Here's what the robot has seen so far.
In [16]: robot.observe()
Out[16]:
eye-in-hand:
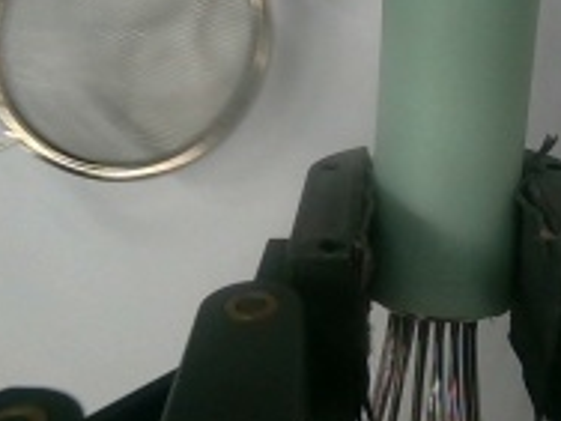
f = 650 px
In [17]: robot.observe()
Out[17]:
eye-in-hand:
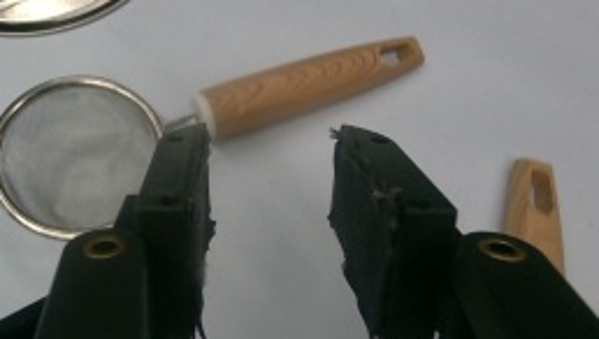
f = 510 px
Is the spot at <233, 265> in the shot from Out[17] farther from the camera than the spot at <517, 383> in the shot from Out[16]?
yes
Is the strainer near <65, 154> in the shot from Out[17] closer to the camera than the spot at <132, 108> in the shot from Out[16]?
no
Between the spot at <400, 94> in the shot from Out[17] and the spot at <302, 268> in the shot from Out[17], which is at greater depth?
the spot at <400, 94> in the shot from Out[17]
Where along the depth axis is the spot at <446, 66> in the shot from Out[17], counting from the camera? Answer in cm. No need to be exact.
27 cm
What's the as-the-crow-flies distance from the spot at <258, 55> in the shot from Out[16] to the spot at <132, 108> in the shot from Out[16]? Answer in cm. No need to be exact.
4 cm
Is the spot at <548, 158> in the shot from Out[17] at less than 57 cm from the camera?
yes
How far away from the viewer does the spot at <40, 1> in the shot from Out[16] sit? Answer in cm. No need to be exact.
17 cm
